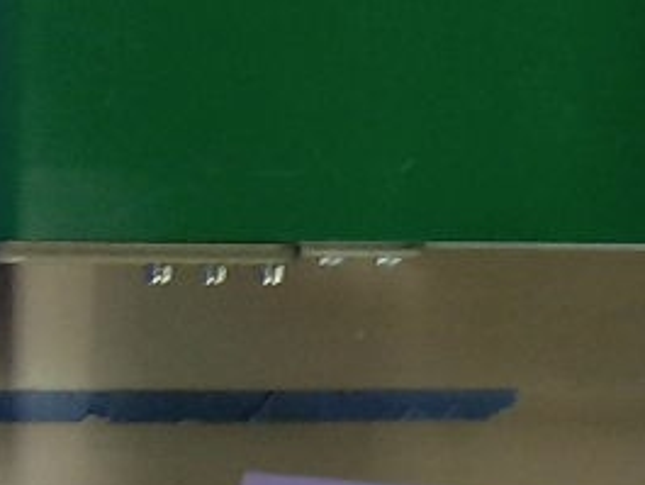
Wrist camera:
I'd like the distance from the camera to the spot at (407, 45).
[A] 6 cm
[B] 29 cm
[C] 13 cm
[B]
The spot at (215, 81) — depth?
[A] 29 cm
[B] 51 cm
[A]
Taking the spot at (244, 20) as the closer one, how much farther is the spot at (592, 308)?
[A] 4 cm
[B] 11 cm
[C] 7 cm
[C]
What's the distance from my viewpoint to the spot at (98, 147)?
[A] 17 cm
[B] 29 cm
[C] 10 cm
[B]
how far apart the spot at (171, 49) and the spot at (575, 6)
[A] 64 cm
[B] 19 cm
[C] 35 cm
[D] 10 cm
[D]
